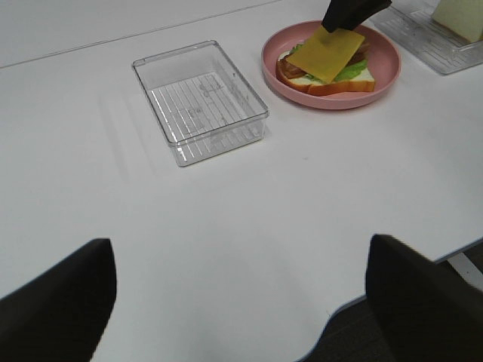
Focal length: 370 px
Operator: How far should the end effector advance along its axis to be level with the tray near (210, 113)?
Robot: 42.8 centimeters
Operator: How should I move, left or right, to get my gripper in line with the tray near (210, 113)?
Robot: Left
